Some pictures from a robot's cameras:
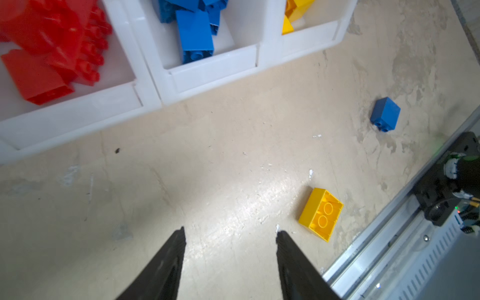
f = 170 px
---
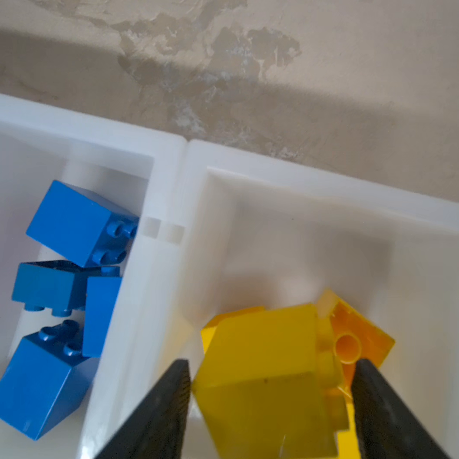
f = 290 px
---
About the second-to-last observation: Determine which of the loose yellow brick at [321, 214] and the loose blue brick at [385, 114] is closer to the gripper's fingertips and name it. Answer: The loose yellow brick
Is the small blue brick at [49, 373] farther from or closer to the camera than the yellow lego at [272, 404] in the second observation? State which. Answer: Farther
